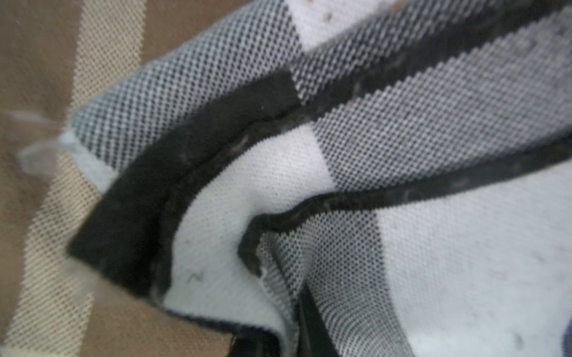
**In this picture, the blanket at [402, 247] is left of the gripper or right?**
right

